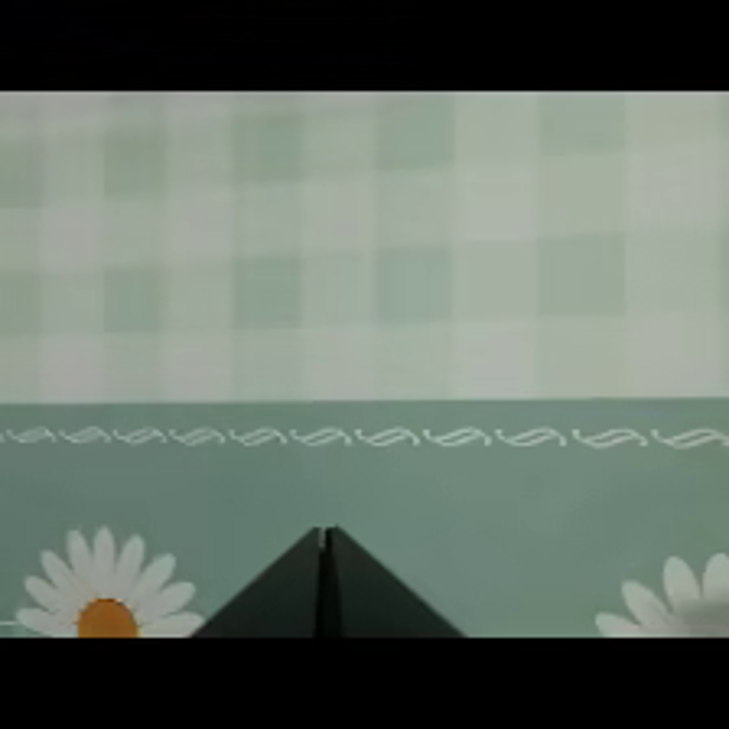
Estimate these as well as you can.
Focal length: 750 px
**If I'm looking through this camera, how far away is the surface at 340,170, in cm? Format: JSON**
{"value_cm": 40.0}

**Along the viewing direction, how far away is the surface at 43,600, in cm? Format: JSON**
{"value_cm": 46.0}

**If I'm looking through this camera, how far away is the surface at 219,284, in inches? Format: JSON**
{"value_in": 16.6}

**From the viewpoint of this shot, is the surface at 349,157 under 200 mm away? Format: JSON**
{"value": false}

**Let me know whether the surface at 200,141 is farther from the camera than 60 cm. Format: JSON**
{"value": false}

